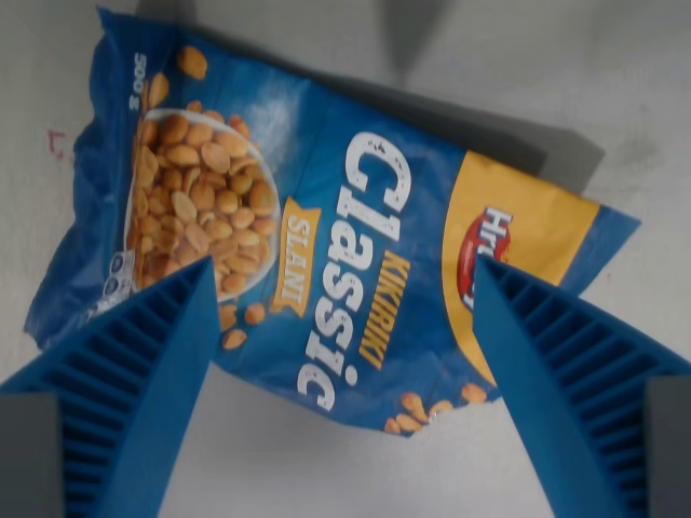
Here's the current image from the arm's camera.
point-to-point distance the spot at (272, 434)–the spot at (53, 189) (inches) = 6.2
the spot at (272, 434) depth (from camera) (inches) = 13.1
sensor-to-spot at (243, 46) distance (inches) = 10.3
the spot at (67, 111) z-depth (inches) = 10.7
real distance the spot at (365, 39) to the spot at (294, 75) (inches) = 1.3
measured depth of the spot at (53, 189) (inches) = 11.2
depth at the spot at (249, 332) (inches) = 11.9
